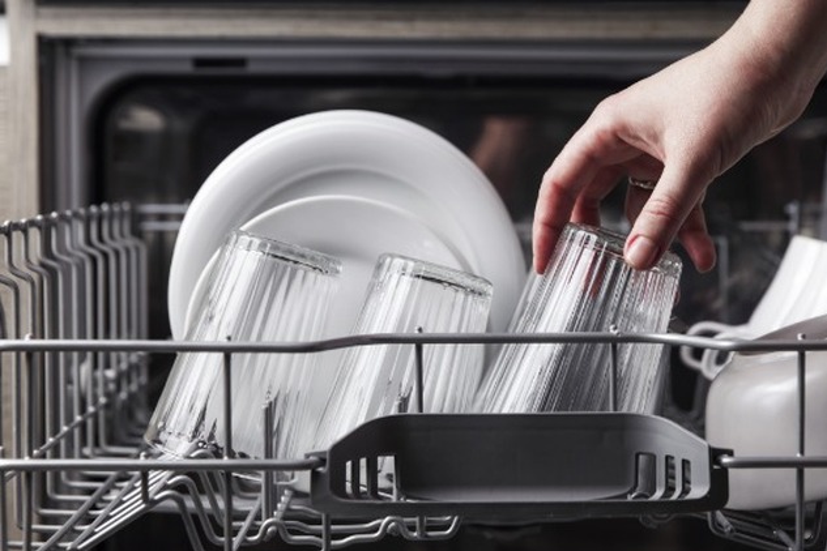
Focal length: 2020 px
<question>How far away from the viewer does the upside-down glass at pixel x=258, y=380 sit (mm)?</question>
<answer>Approximately 1006 mm</answer>
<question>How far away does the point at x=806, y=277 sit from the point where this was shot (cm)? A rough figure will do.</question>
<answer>Approximately 128 cm</answer>
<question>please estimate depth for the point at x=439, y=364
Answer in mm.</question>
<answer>Approximately 1031 mm</answer>
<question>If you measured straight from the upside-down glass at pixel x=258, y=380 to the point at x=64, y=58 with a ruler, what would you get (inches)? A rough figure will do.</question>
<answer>Approximately 22 in</answer>
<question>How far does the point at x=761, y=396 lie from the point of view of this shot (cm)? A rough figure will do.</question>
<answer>Approximately 103 cm</answer>
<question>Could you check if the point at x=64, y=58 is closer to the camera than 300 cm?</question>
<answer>Yep</answer>
